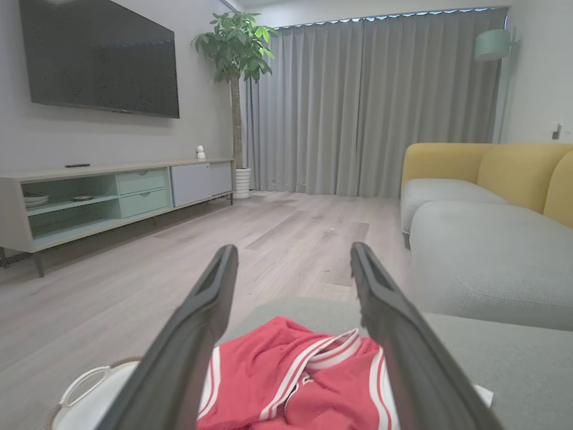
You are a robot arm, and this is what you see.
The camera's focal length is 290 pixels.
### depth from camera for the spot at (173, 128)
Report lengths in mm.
2839 millimetres

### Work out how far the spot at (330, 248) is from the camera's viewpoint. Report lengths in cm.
191.1 centimetres

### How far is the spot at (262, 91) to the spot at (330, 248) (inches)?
116.1 inches

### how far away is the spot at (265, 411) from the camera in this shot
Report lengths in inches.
10.4 inches

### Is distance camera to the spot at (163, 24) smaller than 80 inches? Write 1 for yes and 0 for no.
0

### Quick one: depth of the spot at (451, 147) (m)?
2.656 metres

